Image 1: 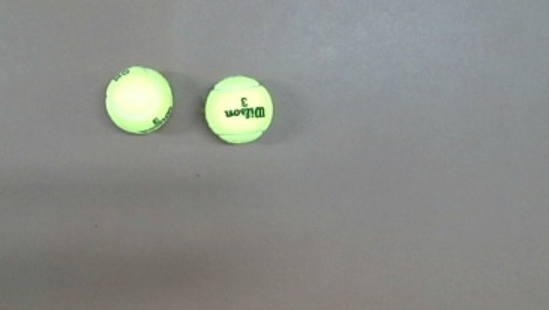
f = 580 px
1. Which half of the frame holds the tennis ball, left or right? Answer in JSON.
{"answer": "left"}
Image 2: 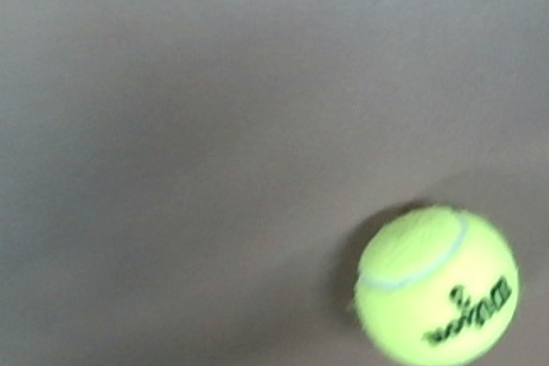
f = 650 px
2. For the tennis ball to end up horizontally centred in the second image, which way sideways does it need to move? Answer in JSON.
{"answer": "left"}
